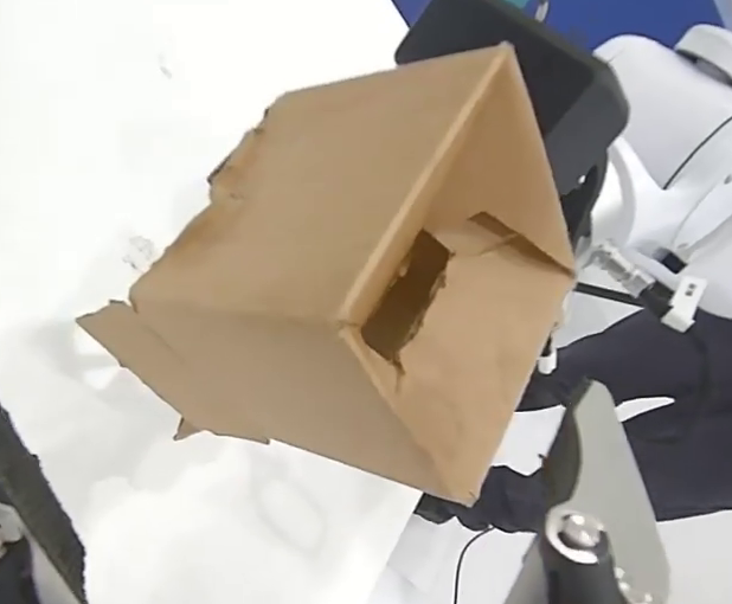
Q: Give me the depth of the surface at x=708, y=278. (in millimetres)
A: 329
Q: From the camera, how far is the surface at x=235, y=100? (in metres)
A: 0.436
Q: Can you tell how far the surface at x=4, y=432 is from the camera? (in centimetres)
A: 9.5
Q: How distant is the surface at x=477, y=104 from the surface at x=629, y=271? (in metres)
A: 0.173
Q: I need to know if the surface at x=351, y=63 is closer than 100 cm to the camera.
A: yes
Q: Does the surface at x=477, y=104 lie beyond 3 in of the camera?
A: yes
